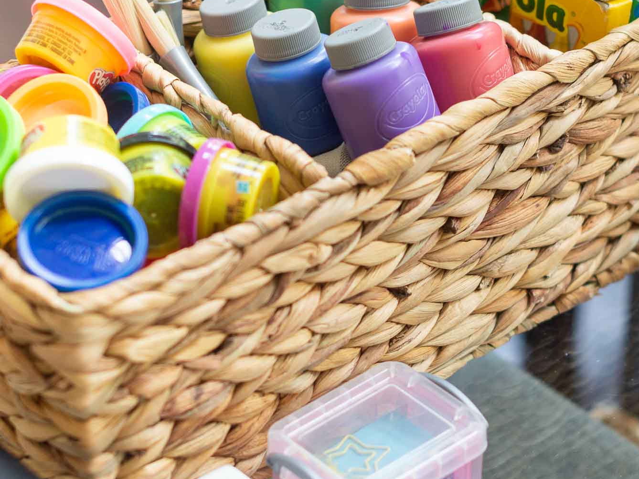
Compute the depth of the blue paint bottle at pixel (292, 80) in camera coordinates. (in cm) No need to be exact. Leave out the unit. 91
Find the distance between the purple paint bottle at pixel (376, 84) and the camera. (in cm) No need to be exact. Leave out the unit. 89
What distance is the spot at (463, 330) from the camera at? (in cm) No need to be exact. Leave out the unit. 98
